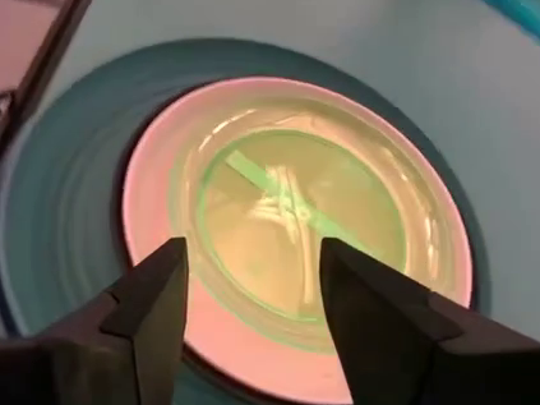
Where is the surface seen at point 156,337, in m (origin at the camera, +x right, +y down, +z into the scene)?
(-0.019, 0.023, 0.069)

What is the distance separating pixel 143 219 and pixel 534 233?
0.27 meters

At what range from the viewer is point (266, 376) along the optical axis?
0.575ft

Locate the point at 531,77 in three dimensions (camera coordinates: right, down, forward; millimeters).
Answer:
(240, -116, 414)

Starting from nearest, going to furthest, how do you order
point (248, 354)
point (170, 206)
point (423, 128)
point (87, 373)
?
point (87, 373) < point (248, 354) < point (170, 206) < point (423, 128)

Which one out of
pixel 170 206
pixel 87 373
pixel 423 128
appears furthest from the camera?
pixel 423 128

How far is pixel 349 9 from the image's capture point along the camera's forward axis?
39.3 cm

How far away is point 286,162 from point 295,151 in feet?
0.03

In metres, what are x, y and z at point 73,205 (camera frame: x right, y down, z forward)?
(-0.102, 0.001, 0.203)

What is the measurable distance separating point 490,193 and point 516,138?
74 millimetres

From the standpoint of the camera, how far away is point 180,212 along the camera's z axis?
204 mm

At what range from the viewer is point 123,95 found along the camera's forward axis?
0.23m

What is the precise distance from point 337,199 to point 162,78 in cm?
12.5

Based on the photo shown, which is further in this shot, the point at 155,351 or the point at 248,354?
the point at 248,354

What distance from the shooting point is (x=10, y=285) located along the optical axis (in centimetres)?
16.2

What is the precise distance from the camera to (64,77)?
0.847ft

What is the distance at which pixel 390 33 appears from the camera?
389mm

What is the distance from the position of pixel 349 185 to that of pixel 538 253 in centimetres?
14.3

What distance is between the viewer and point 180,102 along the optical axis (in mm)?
223

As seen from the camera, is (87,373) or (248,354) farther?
(248,354)

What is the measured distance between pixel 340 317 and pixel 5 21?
30.8cm

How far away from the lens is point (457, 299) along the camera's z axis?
221 millimetres
